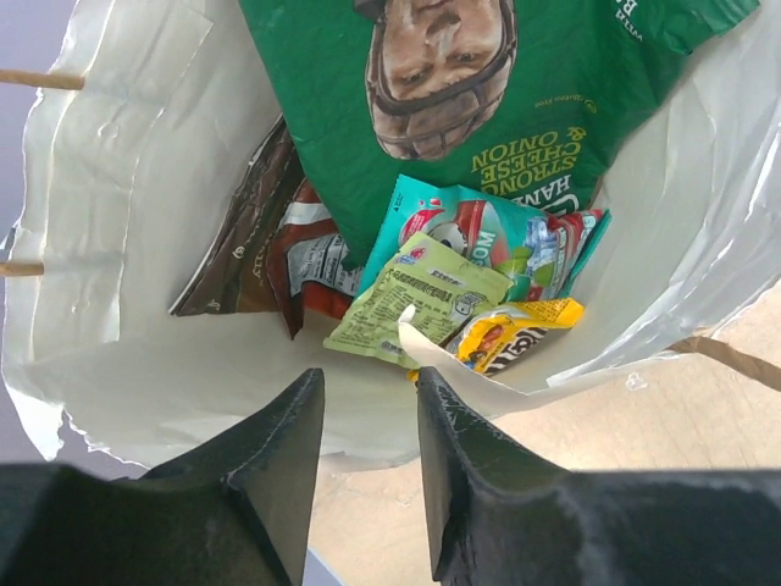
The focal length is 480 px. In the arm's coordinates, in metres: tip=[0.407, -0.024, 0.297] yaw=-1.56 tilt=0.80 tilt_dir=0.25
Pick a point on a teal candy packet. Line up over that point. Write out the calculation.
Teal candy packet: pixel (500, 238)
Where the gripper would land: (440, 320)
Gap right in the image ≈ 0.038 m
Gap up in the image ≈ 0.052 m
Image right, in the arm's axes = (cos(yaw), sin(yaw)) = (cos(-1.56), sin(-1.56)) = (0.011, -1.000)
Image up, in the arm's axes = (-sin(yaw), cos(yaw)) = (1.000, 0.011)
Move = gap right × image right + gap up × image up = 0.038 × (0.011, -1.000) + 0.052 × (1.000, 0.011) = (0.052, -0.037) m
New position = tip + move = (0.407, -0.024) + (0.052, -0.037) = (0.459, -0.061) m
Distance to move = √(0.052² + (-0.037)²) = 0.064 m
Lined up to begin with (within 0.02 m)? 0.064 ≥ 0.02, so no
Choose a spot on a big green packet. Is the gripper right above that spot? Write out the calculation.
Big green packet: pixel (488, 73)
Where the gripper would land: (440, 320)
Gap right in the image ≈ 0.031 m
Gap up in the image ≈ 0.126 m
Image right, in the arm's axes = (cos(yaw), sin(yaw)) = (cos(-1.56), sin(-1.56)) = (0.011, -1.000)
Image up, in the arm's axes = (-sin(yaw), cos(yaw)) = (1.000, 0.011)
Move = gap right × image right + gap up × image up = 0.031 × (0.011, -1.000) + 0.126 × (1.000, 0.011) = (0.126, -0.030) m
New position = tip + move = (0.407, -0.024) + (0.126, -0.030) = (0.533, -0.054) m
Distance to move = √(0.126² + (-0.030)²) = 0.130 m
Lined up (within 0.02 m)? 0.130 ≥ 0.02, so no
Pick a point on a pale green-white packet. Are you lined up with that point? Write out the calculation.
Pale green-white packet: pixel (415, 299)
Where the gripper would land: (440, 320)
Gap right in the image ≈ -0.014 m
Gap up in the image ≈ 0.014 m
Image right, in the arm's axes = (cos(yaw), sin(yaw)) = (cos(-1.56), sin(-1.56)) = (0.011, -1.000)
Image up, in the arm's axes = (-sin(yaw), cos(yaw)) = (1.000, 0.011)
Move = gap right × image right + gap up × image up = -0.014 × (0.011, -1.000) + 0.014 × (1.000, 0.011) = (0.014, 0.014) m
New position = tip + move = (0.407, -0.024) + (0.014, 0.014) = (0.421, -0.010) m
Distance to move = √(0.014² + 0.014²) = 0.01980 m
Lined up (within 0.02 m)? 0.01980 < 0.02, so yes
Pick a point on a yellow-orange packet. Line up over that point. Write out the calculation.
Yellow-orange packet: pixel (519, 332)
Where the gripper would land: (440, 320)
Gap right in the image ≈ 0.050 m
Gap up in the image ≈ -0.007 m
Image right, in the arm's axes = (cos(yaw), sin(yaw)) = (cos(-1.56), sin(-1.56)) = (0.011, -1.000)
Image up, in the arm's axes = (-sin(yaw), cos(yaw)) = (1.000, 0.011)
Move = gap right × image right + gap up × image up = 0.050 × (0.011, -1.000) + (-0.007) × (1.000, 0.011) = (-0.006, -0.050) m
New position = tip + move = (0.407, -0.024) + (-0.006, -0.050) = (0.401, -0.074) m
Distance to move = √((-0.006)² + (-0.050)²) = 0.050 m
Lined up to begin with (within 0.02 m)? 0.050 ≥ 0.02, so no
